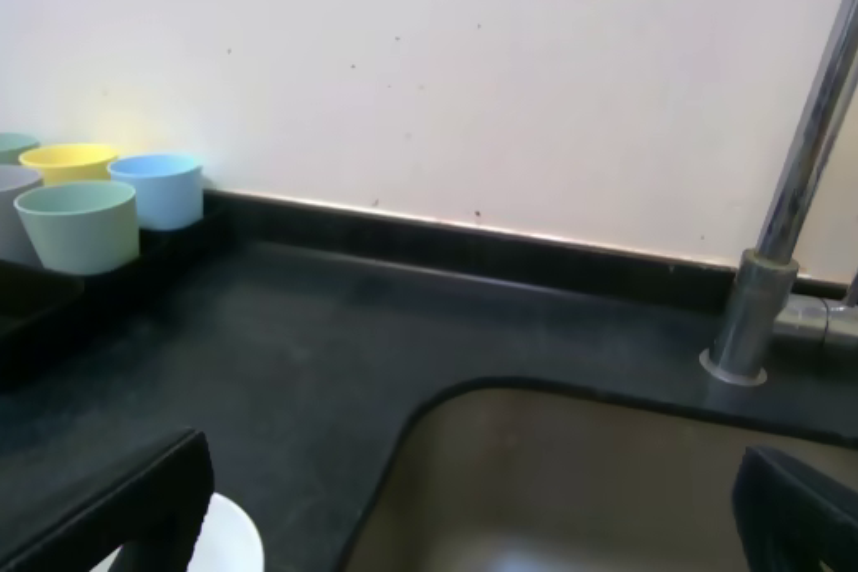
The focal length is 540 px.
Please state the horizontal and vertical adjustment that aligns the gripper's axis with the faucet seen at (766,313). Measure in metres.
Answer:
Move the gripper 0.197m to the right and 0.126m down.
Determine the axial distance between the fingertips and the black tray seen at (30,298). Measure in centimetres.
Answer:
25.7cm along the approach axis.
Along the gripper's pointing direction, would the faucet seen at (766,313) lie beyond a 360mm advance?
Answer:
no
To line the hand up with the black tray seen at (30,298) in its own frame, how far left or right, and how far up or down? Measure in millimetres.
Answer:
It's 330mm to the left and 123mm down.
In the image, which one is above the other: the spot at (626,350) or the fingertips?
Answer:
In the image, the spot at (626,350) is above the fingertips.
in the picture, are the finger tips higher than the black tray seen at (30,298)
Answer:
No.
